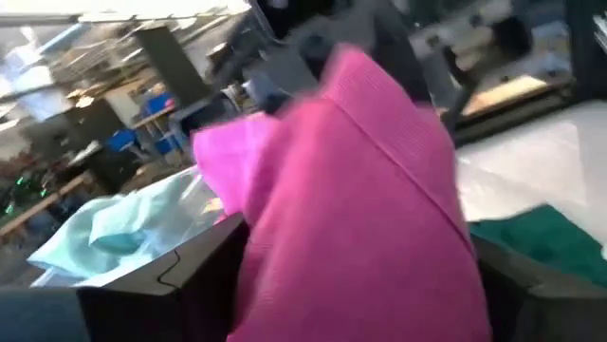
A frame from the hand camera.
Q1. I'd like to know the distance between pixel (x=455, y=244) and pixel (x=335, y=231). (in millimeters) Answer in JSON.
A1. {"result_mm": 29}

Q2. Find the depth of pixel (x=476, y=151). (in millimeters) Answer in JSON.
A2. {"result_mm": 459}

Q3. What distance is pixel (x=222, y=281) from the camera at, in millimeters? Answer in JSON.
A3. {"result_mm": 78}

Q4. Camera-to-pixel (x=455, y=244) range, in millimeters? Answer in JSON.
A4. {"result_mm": 74}

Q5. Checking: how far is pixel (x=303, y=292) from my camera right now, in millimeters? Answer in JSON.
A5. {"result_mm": 72}

